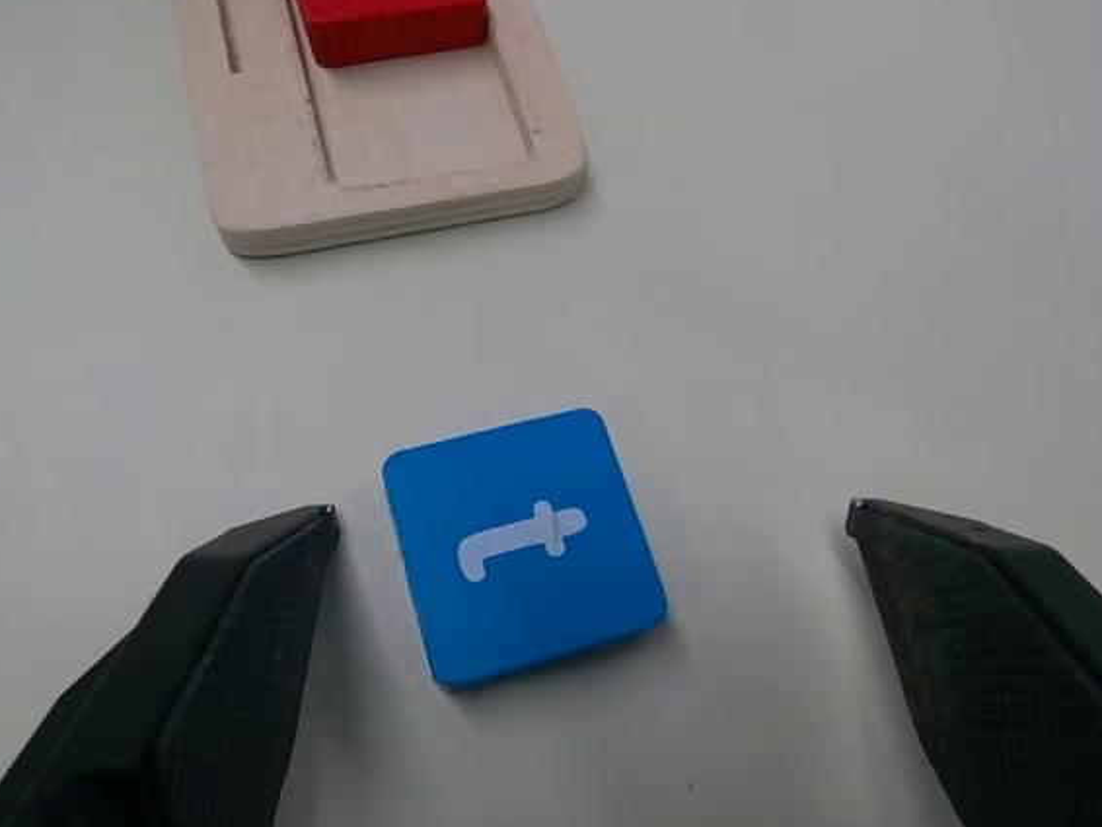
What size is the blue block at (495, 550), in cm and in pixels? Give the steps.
Actual size ~ 3.1 cm
Endpoints: (407, 576), (635, 511)
Size in the image = sqrt((635 - 407)**2 + (576 - 511)**2) = 237 px
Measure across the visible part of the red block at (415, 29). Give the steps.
Actual size ~ 3.2 cm
Endpoints: (306, 29), (485, 29)
Size in the image = 485 - 306 = 179 px
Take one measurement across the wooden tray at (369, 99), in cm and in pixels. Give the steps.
Actual size ~ 6.4 cm
Endpoints: (198, 127), (557, 70)
Size in the image = sqrt((557 - 198)**2 + (127 - 70)**2) = 363 px
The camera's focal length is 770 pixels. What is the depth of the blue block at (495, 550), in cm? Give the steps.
Distance = focal length * actual size / size in the image = 770 * 3.1 / 237 = 10.1 cm
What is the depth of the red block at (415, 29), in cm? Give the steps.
Distance = focal length * actual size / size in the image = 770 * 3.2 / 179 = 13.8 cm
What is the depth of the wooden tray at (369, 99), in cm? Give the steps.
Distance = focal length * actual size / size in the image = 770 * 6.4 / 363 = 13.6 cm
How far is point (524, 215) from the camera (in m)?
0.14
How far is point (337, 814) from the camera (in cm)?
9.6
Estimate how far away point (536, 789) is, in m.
0.10
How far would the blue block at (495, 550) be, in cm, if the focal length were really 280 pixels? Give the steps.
Distance = focal length * actual size / size in the image = 280 * 3.1 / 237 = 3.7 cm
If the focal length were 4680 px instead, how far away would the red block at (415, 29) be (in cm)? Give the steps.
Distance = focal length * actual size / size in the image = 4680 * 3.2 / 179 = 83.7 cm
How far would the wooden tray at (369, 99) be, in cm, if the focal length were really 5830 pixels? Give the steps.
Distance = focal length * actual size / size in the image = 5830 * 6.4 / 363 = 102.8 cm
